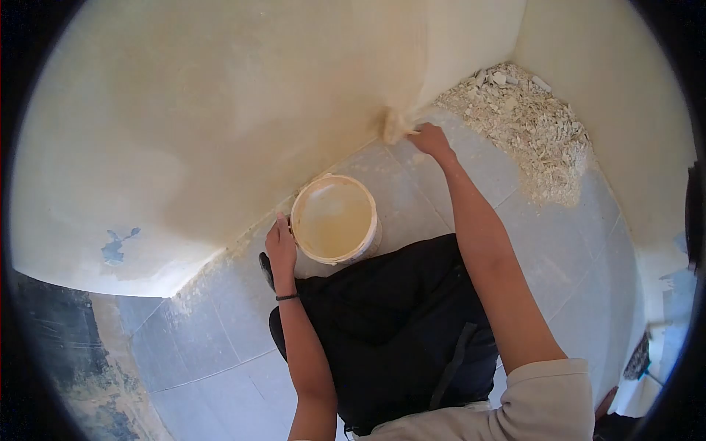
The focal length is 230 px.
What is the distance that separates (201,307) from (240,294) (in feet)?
0.745

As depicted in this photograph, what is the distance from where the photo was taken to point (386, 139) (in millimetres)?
594

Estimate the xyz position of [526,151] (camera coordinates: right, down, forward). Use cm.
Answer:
(53.2, -21.1, 54.5)

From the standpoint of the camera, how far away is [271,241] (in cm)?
43.1

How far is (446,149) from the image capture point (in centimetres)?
41.2

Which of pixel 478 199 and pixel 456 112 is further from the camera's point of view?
pixel 456 112

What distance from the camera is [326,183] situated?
0.491 metres

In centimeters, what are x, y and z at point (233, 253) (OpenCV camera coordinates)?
(-43.1, 12.1, 69.2)

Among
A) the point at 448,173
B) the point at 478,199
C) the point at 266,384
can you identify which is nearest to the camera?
the point at 478,199

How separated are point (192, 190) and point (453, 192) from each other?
70.2 centimetres

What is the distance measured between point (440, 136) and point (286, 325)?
491 mm

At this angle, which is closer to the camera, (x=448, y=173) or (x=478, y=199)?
(x=478, y=199)

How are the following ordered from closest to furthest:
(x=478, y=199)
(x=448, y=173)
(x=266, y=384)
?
(x=478, y=199) < (x=448, y=173) < (x=266, y=384)

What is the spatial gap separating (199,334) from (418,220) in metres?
0.914

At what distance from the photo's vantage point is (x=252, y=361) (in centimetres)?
58.4

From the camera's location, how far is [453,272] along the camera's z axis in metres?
0.373

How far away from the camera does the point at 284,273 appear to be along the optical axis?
15.83 inches

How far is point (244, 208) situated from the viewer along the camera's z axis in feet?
2.163

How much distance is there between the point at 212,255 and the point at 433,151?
2.560 ft

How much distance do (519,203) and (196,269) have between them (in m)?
1.143

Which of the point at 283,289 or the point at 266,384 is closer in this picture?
the point at 283,289

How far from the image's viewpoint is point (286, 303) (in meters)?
0.388

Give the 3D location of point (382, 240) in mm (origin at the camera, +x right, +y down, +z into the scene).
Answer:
(65, 60, 608)
